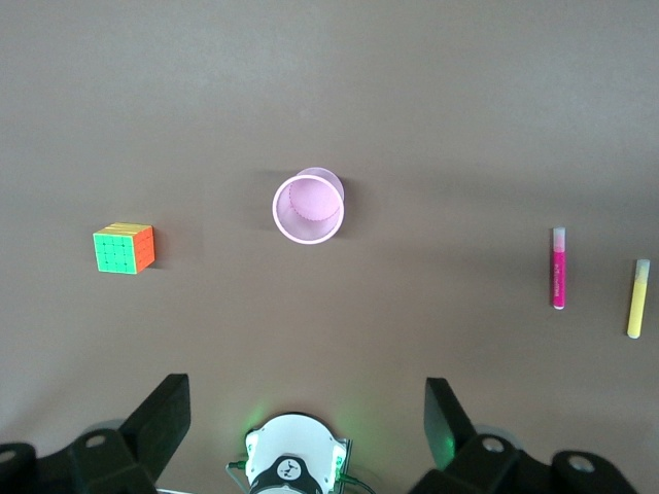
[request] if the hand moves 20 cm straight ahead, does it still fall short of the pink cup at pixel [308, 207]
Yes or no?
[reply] Yes.
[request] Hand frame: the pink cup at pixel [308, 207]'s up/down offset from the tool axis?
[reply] Moving 8.9 cm up aligns it.
